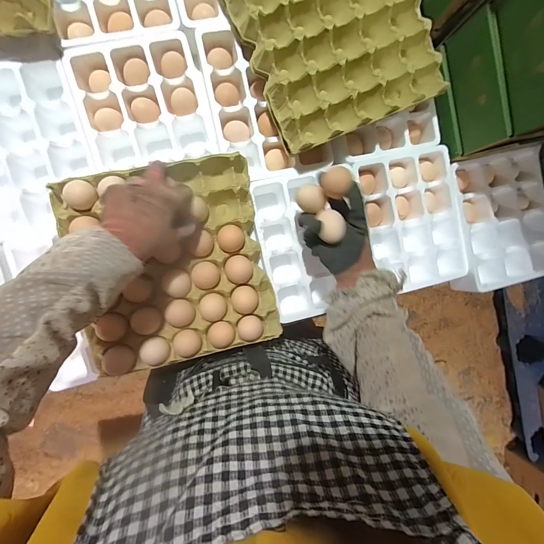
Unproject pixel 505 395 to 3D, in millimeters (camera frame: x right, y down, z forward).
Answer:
(1430, 758, 1853)

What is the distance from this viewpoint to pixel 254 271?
0.471 m

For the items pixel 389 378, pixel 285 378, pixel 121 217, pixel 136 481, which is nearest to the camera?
pixel 136 481

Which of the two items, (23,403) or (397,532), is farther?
(23,403)

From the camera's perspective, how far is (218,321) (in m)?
0.470

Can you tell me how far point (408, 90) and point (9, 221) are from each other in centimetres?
67.5

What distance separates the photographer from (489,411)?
6.165 ft

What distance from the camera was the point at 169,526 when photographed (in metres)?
0.180

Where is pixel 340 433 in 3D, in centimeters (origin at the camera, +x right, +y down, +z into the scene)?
(5.5, 13.0, 24.4)

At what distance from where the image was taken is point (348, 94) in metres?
0.458

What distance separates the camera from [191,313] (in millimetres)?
463

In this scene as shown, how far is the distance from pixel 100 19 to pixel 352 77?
1.318 feet

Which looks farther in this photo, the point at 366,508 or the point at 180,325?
the point at 180,325

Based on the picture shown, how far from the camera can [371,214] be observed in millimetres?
577

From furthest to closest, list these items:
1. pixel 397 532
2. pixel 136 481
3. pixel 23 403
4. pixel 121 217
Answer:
pixel 121 217
pixel 23 403
pixel 136 481
pixel 397 532

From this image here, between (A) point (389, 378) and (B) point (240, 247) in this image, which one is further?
(B) point (240, 247)

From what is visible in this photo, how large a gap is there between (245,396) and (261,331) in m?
0.184

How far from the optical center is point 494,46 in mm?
435

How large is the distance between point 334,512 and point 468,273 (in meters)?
0.535

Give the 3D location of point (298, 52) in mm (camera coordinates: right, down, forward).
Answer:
(39, -326, 450)

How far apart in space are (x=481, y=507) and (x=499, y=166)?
0.624 metres

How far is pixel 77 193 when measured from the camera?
418 millimetres

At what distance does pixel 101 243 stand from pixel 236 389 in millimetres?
207
